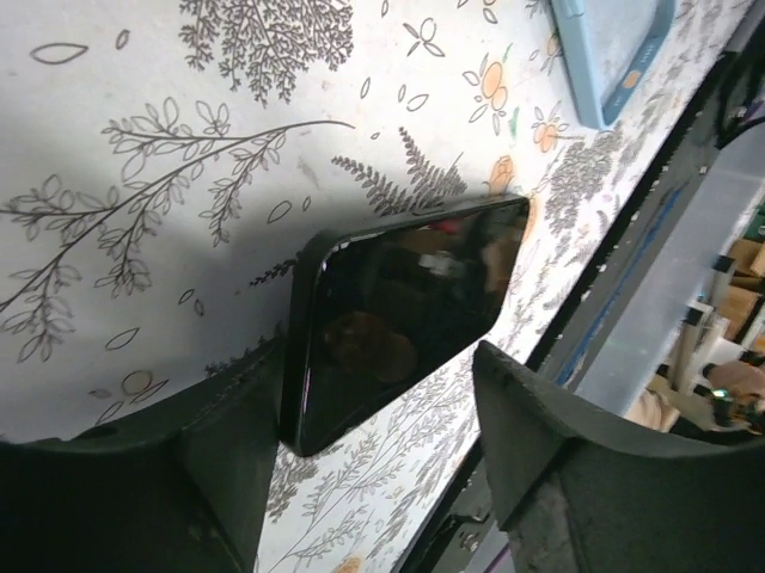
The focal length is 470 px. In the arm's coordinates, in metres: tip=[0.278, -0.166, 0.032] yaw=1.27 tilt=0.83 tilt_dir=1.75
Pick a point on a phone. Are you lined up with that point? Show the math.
Phone: at (397, 293)
Where the gripper would land if it went straight down: (378, 351)
Gap right in the picture ≈ 0.007 m
Gap up in the picture ≈ 0.019 m
Picture right, in the arm's axes = (cos(yaw), sin(yaw)) = (cos(1.27), sin(1.27)) = (0.296, 0.955)
Picture up, in the arm's axes = (-sin(yaw), cos(yaw)) = (-0.955, 0.296)
Move = gap right · picture right + gap up · picture up = 0.007 · (0.296, 0.955) + 0.019 · (-0.955, 0.296) = (-0.016, 0.012) m
Target = tip + move = (0.278, -0.166) + (-0.016, 0.012) = (0.262, -0.154) m
Distance to move = √((-0.016)² + 0.012²) = 0.02000 m
Lined up (within 0.02 m)? 0.02000 ≥ 0.02, so no
